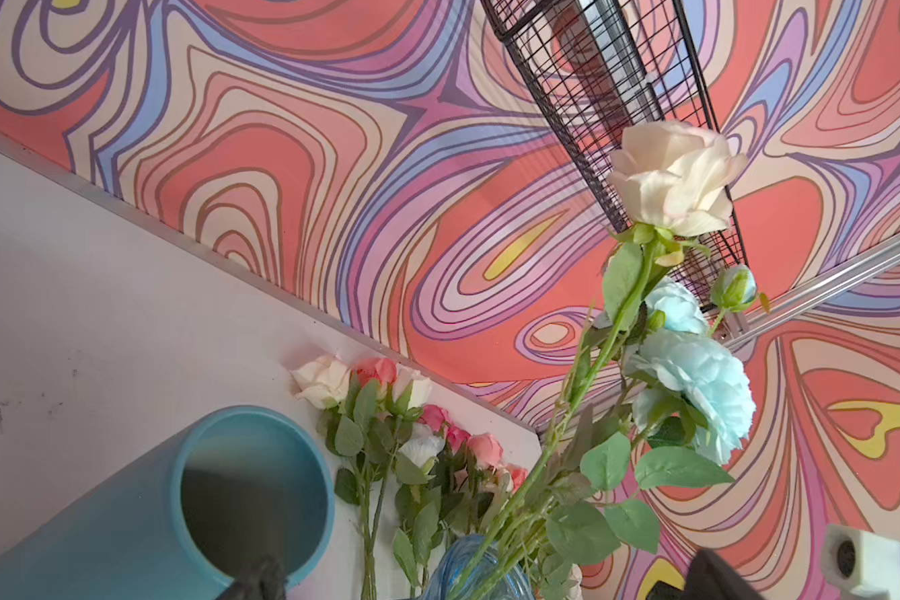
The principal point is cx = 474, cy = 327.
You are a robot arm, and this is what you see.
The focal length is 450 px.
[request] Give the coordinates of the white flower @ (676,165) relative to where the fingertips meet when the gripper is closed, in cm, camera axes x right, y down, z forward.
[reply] (10.1, -12.7, 13.7)
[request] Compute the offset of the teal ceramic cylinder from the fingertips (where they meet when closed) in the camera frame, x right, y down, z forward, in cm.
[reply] (-14.3, 4.2, 7.1)
